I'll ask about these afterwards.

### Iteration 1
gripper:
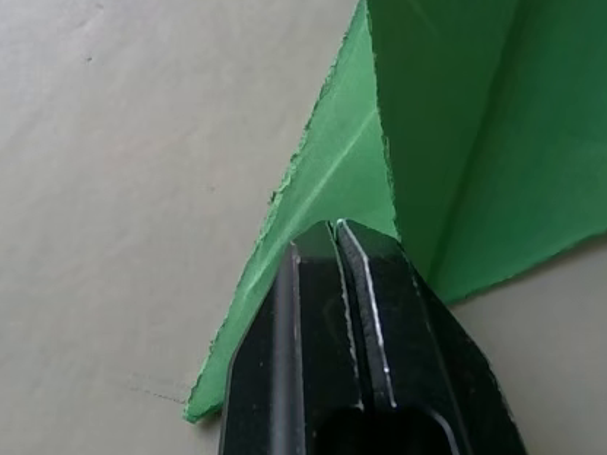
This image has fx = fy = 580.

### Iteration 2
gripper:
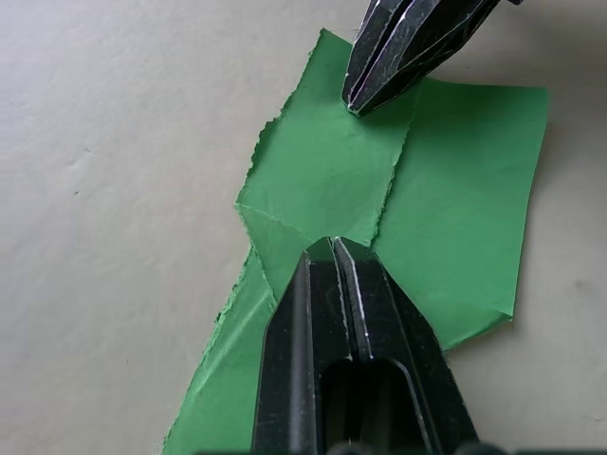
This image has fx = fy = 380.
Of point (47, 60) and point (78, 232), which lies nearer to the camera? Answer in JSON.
{"estimate": "point (78, 232)"}
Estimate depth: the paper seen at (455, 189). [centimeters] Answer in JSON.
{"estimate_cm": 11.8}
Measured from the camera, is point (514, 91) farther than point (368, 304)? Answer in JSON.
{"estimate": true}
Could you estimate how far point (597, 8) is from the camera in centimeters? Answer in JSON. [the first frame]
{"estimate_cm": 11.6}
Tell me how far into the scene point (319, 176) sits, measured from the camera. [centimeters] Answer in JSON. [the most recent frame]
{"estimate_cm": 11.8}
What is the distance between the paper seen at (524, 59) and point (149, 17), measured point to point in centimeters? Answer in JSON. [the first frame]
{"estimate_cm": 8.6}
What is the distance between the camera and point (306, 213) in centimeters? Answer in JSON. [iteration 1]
{"estimate_cm": 11.2}
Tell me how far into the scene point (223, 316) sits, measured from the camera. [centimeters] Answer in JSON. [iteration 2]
{"estimate_cm": 10.2}
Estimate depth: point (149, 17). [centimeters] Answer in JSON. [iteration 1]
{"estimate_cm": 13.7}
